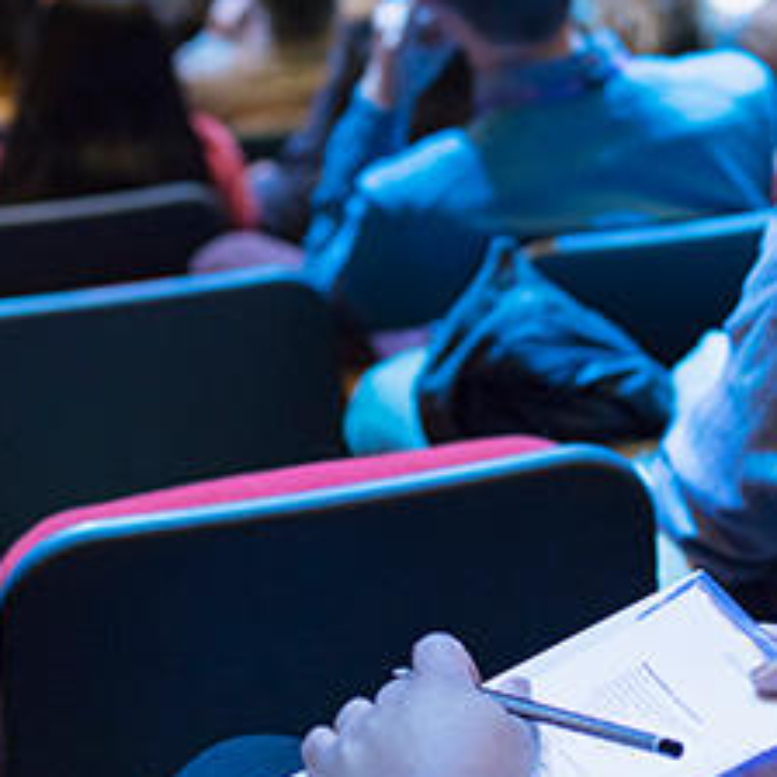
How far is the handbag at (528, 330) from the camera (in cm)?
147.6
